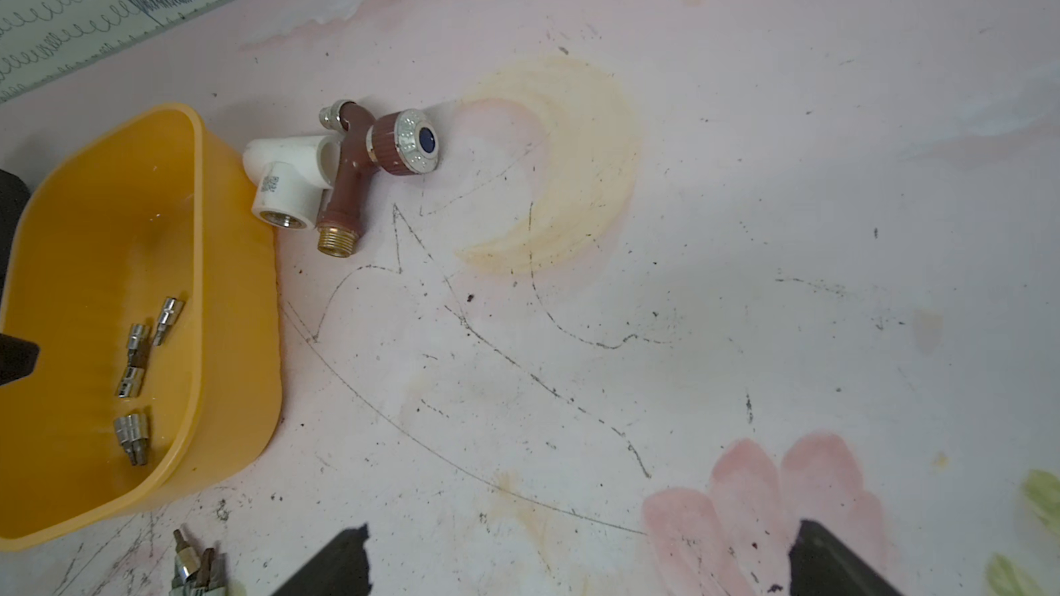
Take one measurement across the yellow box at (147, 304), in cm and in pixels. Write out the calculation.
Physical span ~ 23.7 cm
Endpoints: (115, 515), (179, 105)
Apparent span = sqrt((179 - 115)**2 + (515 - 105)**2) = 415 px
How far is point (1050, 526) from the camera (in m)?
0.18
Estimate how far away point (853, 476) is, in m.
0.20
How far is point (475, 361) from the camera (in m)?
0.27
